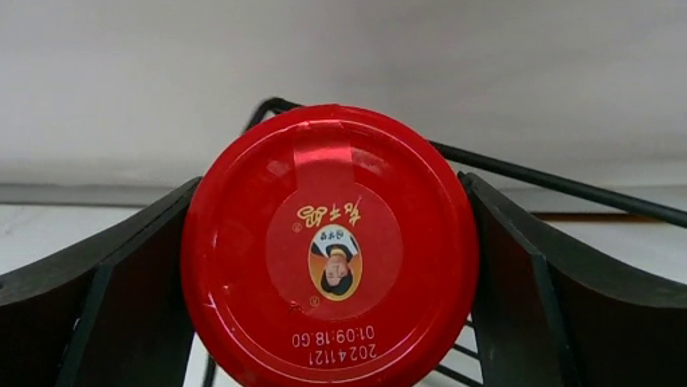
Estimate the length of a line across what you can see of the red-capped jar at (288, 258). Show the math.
True size ≈ 6.2 cm
Opposite edges: (181, 258), (477, 258)
Size in pixels = 477 - 181 = 296 px
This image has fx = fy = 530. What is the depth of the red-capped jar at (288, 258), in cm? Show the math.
Distance from the camera = focal length * true size / size in pixels = 530 * 6.2 / 296 = 11.1 cm
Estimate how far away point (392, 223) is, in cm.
11.6
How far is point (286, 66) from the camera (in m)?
0.389
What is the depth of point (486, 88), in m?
0.362
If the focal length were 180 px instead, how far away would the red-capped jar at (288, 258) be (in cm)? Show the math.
Distance from the camera = focal length * true size / size in pixels = 180 * 6.2 / 296 = 3.8 cm
